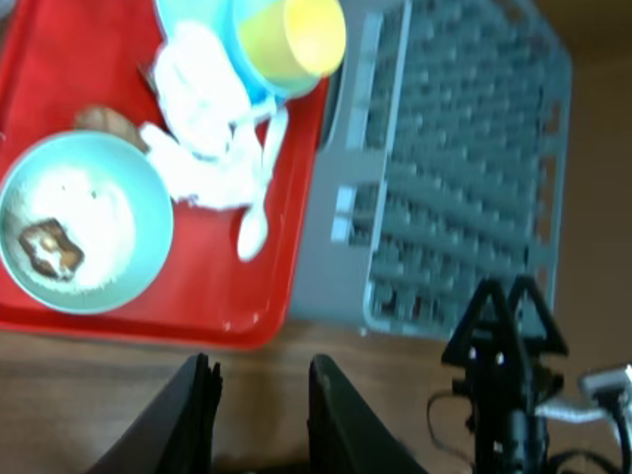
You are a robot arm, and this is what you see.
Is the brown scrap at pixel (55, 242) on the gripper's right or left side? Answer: I'd say left.
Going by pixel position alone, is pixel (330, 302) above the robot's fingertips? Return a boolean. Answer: True.
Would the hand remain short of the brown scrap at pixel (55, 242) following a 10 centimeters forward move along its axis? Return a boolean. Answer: True
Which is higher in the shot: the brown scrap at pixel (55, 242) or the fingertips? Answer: The brown scrap at pixel (55, 242) is higher in the shot.
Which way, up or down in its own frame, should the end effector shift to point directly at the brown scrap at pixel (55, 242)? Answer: It's down.
